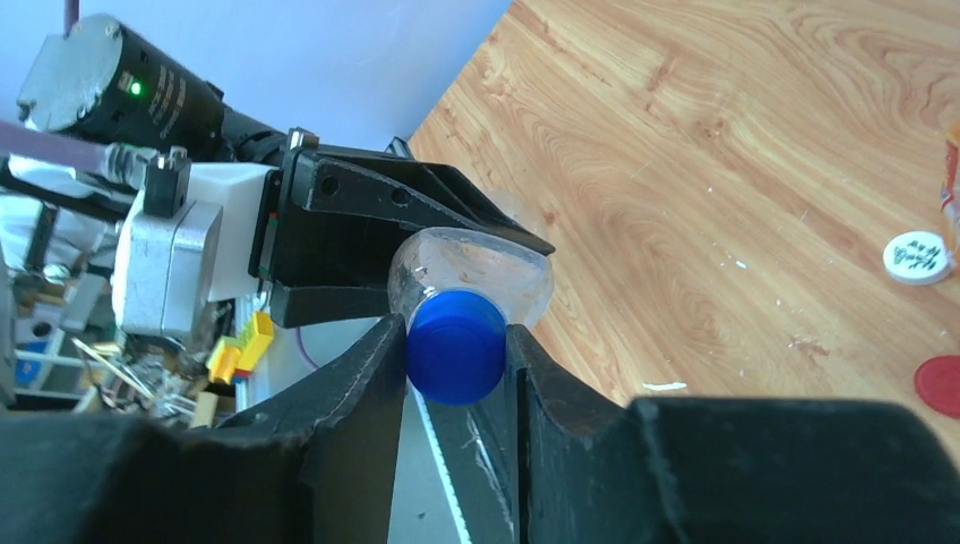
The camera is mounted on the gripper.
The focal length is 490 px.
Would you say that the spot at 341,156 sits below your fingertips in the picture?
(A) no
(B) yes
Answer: A
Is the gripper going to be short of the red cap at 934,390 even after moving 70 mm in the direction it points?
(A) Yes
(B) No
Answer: B
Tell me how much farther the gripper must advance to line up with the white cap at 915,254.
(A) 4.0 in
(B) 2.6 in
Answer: A
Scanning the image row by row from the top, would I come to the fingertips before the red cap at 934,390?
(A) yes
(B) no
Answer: A
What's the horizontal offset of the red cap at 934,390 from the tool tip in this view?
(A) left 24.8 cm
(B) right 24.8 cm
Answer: B
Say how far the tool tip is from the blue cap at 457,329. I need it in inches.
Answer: 0.6 in
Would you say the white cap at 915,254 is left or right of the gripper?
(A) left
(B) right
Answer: B
